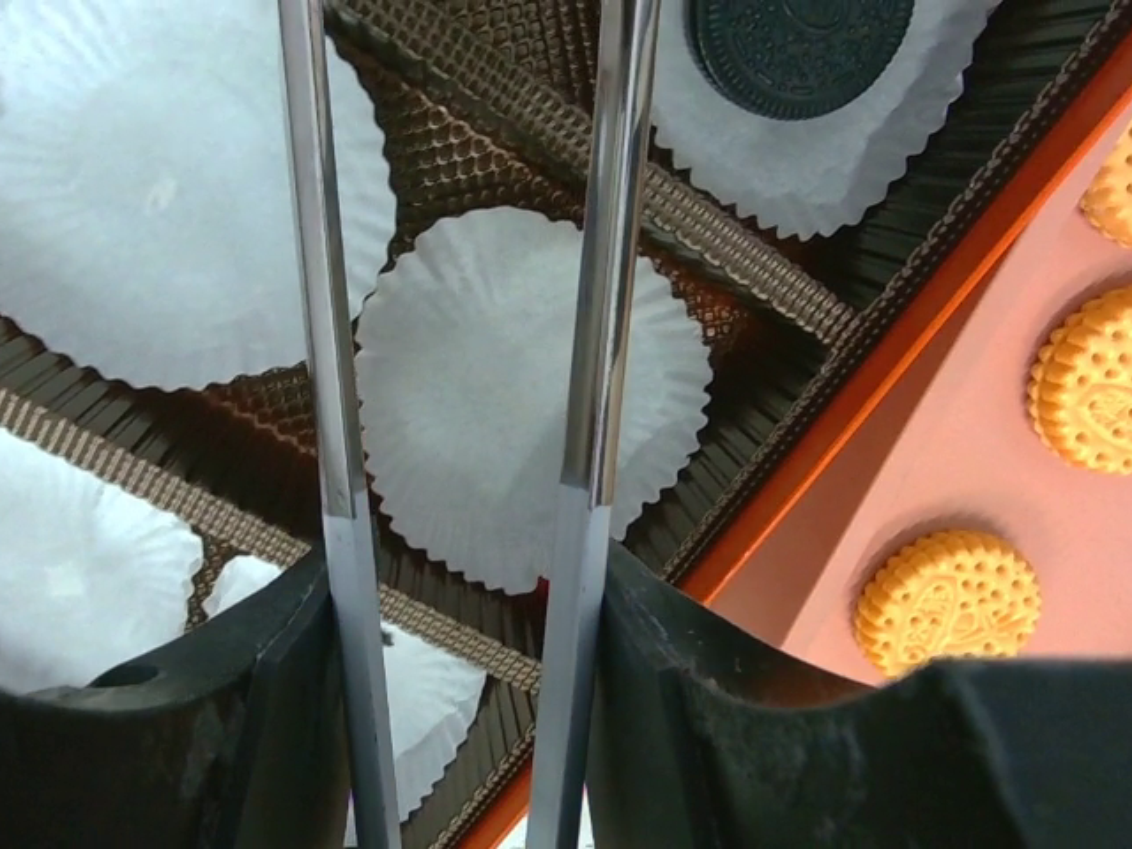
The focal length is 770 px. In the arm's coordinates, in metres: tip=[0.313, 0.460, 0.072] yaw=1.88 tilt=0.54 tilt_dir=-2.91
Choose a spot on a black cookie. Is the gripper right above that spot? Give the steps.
Black cookie: pixel (791, 53)
Where the gripper would land: (461, 439)
Offset right in the image: about 0.072 m
Offset up in the image: about 0.089 m
Image right, in the arm's axes = (cos(yaw), sin(yaw)) = (cos(1.88), sin(1.88)) = (-0.304, 0.953)
Image up, in the arm's axes = (-sin(yaw), cos(yaw)) = (-0.953, -0.304)
Move = offset right * image right + offset up * image up = 0.072 * (-0.304, 0.953) + 0.089 * (-0.953, -0.304) = (-0.107, 0.042) m
New position = tip + move = (0.313, 0.460) + (-0.107, 0.042) = (0.206, 0.502) m
Distance to move = sqrt((-0.107)^2 + 0.042^2) = 0.115 m
Lined up (within 0.02 m)? 0.115 >= 0.02, so no
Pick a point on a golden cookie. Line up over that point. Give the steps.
Golden cookie: pixel (952, 602)
Where the gripper would land: (461, 439)
Offset right in the image: about 0.129 m
Offset up in the image: about -0.043 m
Image right, in the arm's axes = (cos(yaw), sin(yaw)) = (cos(1.88), sin(1.88)) = (-0.304, 0.953)
Image up, in the arm's axes = (-sin(yaw), cos(yaw)) = (-0.953, -0.304)
Move = offset right * image right + offset up * image up = 0.129 * (-0.304, 0.953) + (-0.043) * (-0.953, -0.304) = (0.002, 0.136) m
New position = tip + move = (0.313, 0.460) + (0.002, 0.136) = (0.315, 0.596) m
Distance to move = sqrt(0.002^2 + 0.136^2) = 0.136 m
Lined up already (within 0.02 m)? 0.136 >= 0.02, so no
